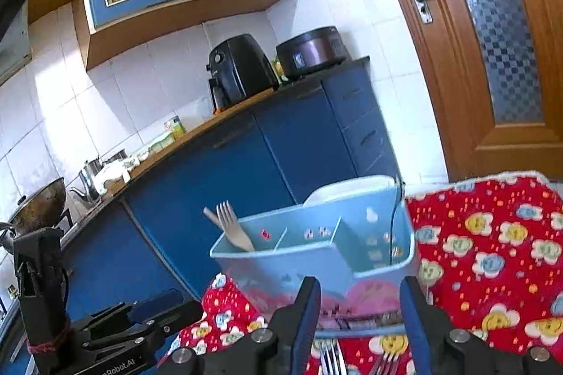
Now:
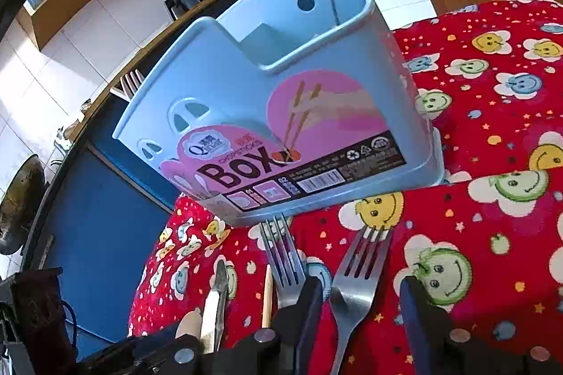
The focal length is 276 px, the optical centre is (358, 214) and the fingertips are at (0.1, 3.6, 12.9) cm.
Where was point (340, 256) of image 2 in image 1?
[369, 367]
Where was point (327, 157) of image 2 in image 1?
[371, 315]
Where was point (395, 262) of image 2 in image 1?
[400, 373]
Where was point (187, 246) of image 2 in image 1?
[229, 335]
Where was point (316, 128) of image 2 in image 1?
[371, 302]
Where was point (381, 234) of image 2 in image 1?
[393, 357]
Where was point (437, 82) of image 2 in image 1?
[436, 256]
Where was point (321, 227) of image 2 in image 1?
[357, 348]
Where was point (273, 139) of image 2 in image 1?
[346, 303]
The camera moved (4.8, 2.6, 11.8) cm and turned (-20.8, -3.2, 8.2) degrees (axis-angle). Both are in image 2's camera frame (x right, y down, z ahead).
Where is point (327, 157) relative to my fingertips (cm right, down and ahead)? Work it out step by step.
Match in image 1: (371, 315)
Lens distortion: small
Corrected for the turn = (371, 315) rotated by (20.8, 3.2, -8.2) degrees = (392, 207)
Parallax in x = 392 - 327 = 65 px
Pixels from centre = 392 - 358 = 34 px
Depth = (focal length * move right - pixels from centre * move ahead) / parallax = (276 * 4.8 - 34 * 11.8) / 65 = (1324.8 - 401.2) / 65 = 923.6 / 65 = 14.2 cm
Right of the camera = (x - centre x) * depth / focal length = (327 - 358) * 14.2 / 276 = -1.6 cm
Down from the camera = (y - centre y) * depth / focal length = (157 - 214) * 14.2 / 276 = -2.9 cm
From the fingertips = (right, down, depth) - fingertips = (-1.6, -2.9, 14.2) - (0.1, 3.6, 12.9) = (-1.7, -6.5, 1.3) cm
Is that point where the fingertips would close? no
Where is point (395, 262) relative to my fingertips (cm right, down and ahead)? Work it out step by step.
Match in image 1: (400, 373)
Lens distortion: too large to triangulate
Depth: about 13.1 cm
Right of the camera = (x - centre x) * depth / focal length = (395 - 358) * 13.1 / 276 = 1.8 cm
Down from the camera = (y - centre y) * depth / focal length = (262 - 214) * 13.1 / 276 = 2.3 cm
From the fingertips = (right, down, depth) - fingertips = (1.8, 2.3, 13.1) - (0.1, 3.6, 12.9) = (1.7, -1.3, 0.2) cm
Is that point where the fingertips would close? maybe
